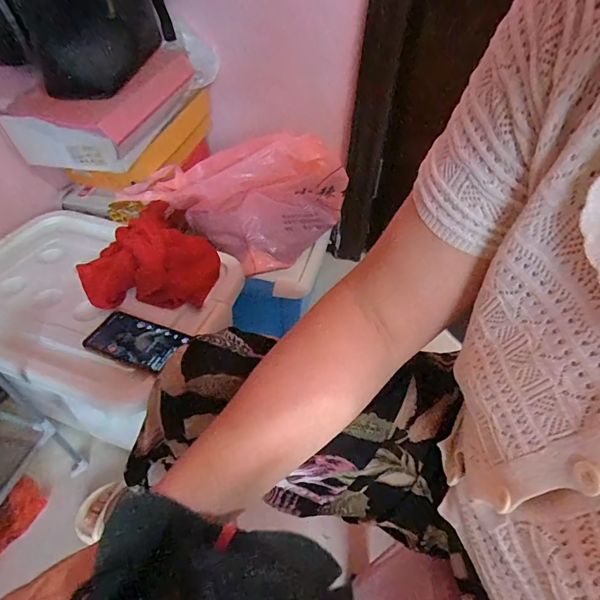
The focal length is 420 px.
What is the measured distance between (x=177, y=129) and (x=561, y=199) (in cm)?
90.3

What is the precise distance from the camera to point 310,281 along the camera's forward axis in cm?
86.0

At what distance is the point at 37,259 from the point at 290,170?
0.49 meters

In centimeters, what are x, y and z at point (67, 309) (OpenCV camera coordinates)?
(-37.2, 1.5, 66.3)

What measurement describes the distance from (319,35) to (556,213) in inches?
45.41

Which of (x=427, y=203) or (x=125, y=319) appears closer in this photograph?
(x=427, y=203)

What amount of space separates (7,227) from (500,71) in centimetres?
105.0

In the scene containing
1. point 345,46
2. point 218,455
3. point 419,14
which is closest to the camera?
point 218,455

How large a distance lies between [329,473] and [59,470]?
0.59 m

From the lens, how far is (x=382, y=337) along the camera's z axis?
0.30m

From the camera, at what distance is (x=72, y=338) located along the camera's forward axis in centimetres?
62.1

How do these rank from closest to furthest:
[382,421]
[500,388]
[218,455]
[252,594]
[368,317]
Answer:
[252,594], [500,388], [218,455], [368,317], [382,421]

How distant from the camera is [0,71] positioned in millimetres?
709

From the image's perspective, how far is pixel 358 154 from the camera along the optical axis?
1015 millimetres

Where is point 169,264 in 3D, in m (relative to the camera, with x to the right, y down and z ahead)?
(-0.213, -0.059, 0.679)

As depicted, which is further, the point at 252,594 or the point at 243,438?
the point at 243,438

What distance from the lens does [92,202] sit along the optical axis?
0.91m

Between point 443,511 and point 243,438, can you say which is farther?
point 443,511

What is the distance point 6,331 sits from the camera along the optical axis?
1.991ft

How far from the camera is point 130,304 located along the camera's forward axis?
2.156 feet

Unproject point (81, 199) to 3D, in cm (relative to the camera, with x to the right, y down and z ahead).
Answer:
(-48.4, -22.3, 91.9)

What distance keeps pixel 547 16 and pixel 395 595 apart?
1.932 ft

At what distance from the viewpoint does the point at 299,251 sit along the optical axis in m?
0.88
